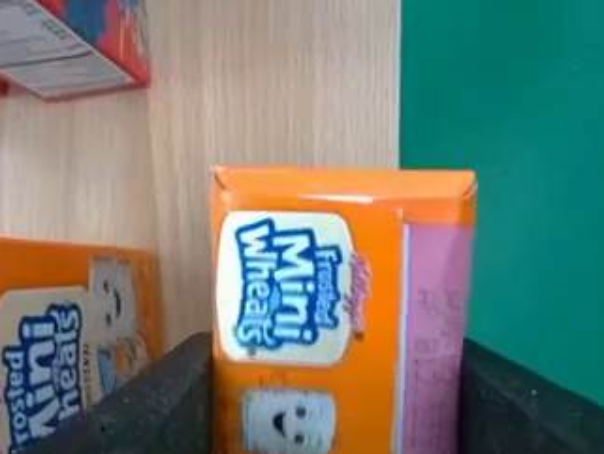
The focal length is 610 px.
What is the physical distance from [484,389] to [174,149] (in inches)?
6.50

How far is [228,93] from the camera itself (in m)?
0.224

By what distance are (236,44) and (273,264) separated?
15.3 centimetres

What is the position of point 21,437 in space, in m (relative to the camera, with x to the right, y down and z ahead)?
(-0.062, 0.046, 0.129)

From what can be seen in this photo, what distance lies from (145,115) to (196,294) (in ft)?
0.226

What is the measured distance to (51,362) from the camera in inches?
5.69

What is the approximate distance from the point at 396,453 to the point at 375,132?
5.69 inches

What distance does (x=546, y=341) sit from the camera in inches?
13.69

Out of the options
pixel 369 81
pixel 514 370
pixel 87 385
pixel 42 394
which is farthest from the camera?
pixel 369 81

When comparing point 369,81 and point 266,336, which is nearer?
point 266,336

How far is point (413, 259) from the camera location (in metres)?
0.090

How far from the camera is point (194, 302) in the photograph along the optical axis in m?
0.220

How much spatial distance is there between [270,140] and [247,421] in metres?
0.144

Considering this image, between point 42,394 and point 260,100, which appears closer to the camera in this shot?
point 42,394

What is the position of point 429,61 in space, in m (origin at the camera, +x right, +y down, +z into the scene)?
(0.074, -0.096, 0.362)

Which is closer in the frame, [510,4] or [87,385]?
[87,385]

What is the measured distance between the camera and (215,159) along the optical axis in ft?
0.730

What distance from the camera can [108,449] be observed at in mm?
63

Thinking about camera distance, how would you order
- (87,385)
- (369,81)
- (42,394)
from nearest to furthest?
(42,394) < (87,385) < (369,81)

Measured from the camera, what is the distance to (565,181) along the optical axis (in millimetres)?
351

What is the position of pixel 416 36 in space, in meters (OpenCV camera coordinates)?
(0.066, -0.111, 0.364)

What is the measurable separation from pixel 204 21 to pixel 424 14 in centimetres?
18.2

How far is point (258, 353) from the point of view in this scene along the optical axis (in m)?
0.090
